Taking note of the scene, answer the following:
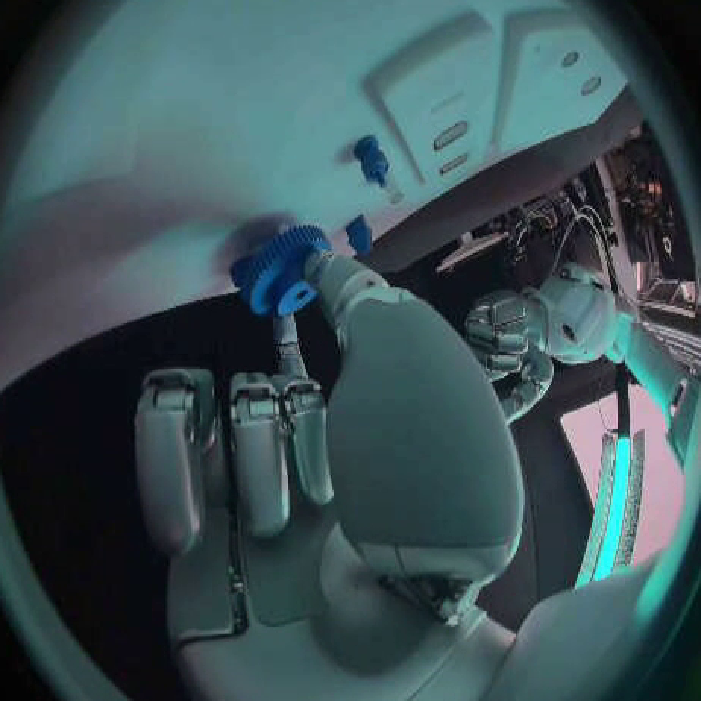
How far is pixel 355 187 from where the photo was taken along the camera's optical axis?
0.387 feet

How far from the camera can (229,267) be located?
0.124 metres

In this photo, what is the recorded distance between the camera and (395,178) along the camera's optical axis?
0.126 metres

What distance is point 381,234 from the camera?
0.226 metres

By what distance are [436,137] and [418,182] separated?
61 mm

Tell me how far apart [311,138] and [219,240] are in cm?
6.6

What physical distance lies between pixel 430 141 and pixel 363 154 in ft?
0.134

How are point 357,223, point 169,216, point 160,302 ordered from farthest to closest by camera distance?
point 357,223, point 160,302, point 169,216

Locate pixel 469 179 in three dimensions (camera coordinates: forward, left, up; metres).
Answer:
(0.170, -0.129, 0.145)

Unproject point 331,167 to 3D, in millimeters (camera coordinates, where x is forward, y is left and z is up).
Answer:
(92, 9, 77)

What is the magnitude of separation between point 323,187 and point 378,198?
0.192ft

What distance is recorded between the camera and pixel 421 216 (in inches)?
8.88

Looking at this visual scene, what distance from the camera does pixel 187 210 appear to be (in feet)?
0.205

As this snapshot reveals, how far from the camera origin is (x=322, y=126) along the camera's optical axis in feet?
0.213

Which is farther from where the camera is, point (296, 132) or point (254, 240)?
point (254, 240)

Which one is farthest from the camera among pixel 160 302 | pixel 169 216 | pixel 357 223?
pixel 357 223

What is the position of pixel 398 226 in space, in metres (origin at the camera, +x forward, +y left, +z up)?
(0.230, -0.059, 0.121)

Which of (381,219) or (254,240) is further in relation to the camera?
(381,219)

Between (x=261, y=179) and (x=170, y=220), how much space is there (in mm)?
43

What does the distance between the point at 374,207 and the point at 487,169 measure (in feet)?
0.444

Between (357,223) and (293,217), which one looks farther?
(357,223)

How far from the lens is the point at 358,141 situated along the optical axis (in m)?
0.081

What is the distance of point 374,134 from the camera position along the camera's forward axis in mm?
80
